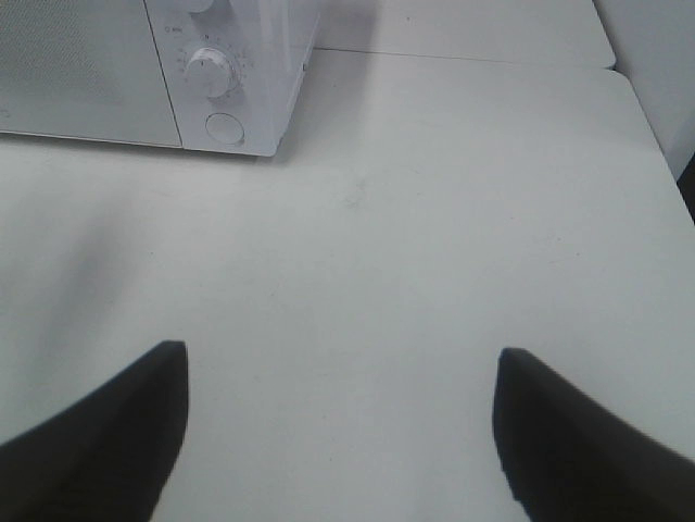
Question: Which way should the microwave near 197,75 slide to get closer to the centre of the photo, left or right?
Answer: right

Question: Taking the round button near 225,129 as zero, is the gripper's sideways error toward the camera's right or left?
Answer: right

